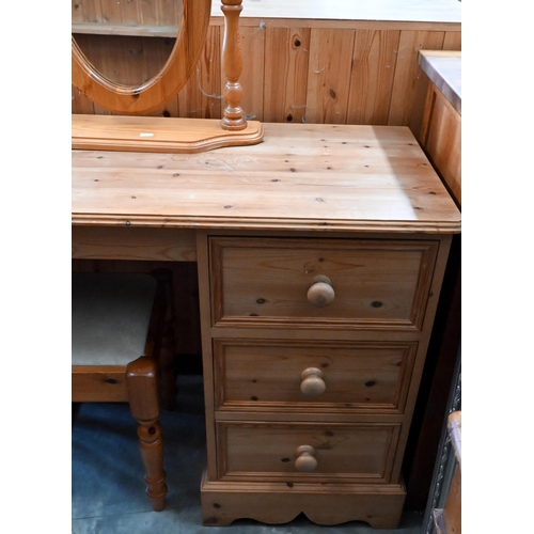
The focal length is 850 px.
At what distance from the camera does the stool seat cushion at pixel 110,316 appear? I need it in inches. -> Somewhere near 71.7 inches.
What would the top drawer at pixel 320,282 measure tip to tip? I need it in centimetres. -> Around 41.3 centimetres, longest side.
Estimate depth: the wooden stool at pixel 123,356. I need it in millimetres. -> Its depth is about 1747 millimetres.
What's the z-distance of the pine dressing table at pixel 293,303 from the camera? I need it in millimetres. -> That's 1642 millimetres.
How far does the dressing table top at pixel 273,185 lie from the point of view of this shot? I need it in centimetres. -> Somewhere near 163.4 centimetres.
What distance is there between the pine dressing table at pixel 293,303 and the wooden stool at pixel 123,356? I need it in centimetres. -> About 37.7 centimetres.
